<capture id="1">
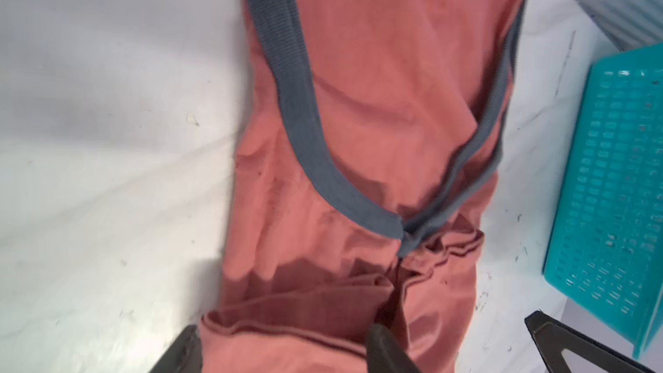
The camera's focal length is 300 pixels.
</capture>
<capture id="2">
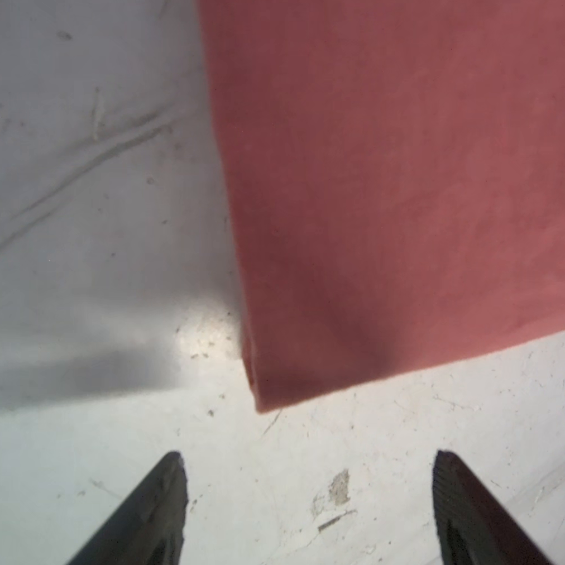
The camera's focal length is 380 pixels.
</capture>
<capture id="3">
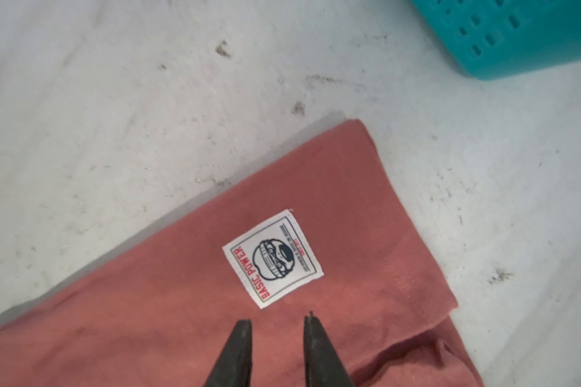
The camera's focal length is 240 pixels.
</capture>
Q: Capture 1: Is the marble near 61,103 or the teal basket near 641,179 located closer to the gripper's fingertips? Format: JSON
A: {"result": "marble"}
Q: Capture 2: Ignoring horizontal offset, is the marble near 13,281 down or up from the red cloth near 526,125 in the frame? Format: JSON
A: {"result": "down"}
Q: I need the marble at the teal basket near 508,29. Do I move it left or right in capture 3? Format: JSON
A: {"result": "right"}
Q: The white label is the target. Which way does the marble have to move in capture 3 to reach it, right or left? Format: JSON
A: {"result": "right"}
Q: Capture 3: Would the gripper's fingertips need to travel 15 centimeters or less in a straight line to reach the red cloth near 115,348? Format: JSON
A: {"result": true}
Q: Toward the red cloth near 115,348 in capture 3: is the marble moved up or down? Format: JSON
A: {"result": "down"}
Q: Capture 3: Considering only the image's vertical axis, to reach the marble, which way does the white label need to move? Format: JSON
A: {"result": "up"}
